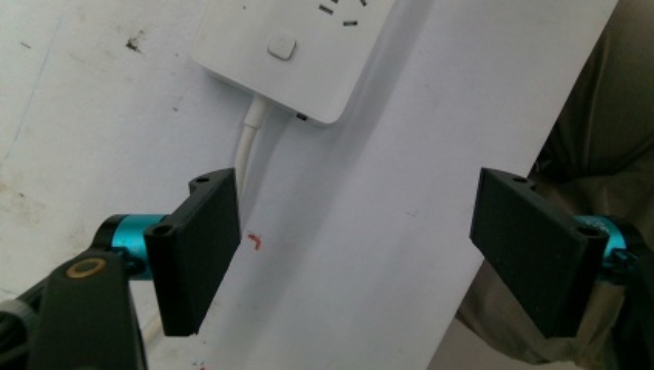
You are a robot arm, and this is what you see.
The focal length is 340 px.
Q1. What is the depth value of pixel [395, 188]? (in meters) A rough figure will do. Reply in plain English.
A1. Looks like 0.22 metres.

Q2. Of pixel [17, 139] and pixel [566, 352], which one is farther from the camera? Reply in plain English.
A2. I'd go with pixel [566, 352].

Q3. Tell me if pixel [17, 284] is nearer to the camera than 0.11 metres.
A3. Nope

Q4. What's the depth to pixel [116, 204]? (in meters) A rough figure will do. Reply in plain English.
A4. About 0.20 metres from the camera.

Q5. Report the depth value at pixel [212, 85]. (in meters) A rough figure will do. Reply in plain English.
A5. That's 0.20 metres.

